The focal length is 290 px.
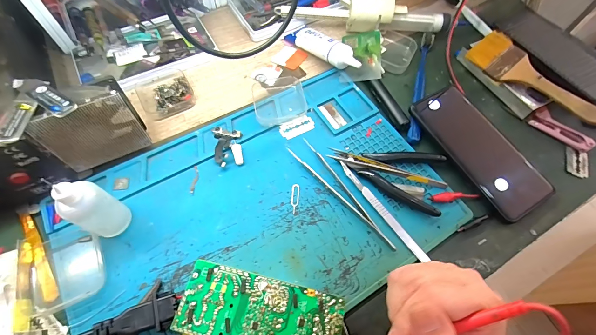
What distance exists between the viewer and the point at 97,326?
22.4 centimetres

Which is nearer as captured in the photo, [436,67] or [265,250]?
[265,250]

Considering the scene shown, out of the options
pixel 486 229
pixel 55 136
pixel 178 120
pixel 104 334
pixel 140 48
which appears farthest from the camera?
pixel 140 48

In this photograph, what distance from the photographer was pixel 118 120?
0.283m

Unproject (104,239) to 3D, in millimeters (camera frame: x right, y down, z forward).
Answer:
(-187, 70, 279)

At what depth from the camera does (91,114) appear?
0.262m

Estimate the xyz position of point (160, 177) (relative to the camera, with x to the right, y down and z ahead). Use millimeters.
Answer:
(-149, 11, 315)

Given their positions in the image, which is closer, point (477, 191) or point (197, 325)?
point (197, 325)

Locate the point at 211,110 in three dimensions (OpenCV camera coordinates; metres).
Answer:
(-0.110, -0.073, 0.367)

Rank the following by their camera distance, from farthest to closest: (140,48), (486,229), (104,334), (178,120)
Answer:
(140,48)
(178,120)
(486,229)
(104,334)

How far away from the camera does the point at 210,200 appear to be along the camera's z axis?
0.304m

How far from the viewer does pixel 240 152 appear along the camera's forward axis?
0.328m

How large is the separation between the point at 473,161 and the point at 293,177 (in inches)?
7.85

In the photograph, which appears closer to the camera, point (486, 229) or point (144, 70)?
point (486, 229)

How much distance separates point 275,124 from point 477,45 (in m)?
0.289

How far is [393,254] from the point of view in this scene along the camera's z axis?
0.932 feet

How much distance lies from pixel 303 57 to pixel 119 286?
0.347m

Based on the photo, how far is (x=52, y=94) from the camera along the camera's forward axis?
250 mm

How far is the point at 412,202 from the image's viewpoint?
306 mm

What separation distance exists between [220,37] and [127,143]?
0.707 feet

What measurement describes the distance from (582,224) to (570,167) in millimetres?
1363

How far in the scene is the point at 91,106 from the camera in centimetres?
25.8

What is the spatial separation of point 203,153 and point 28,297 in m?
0.196
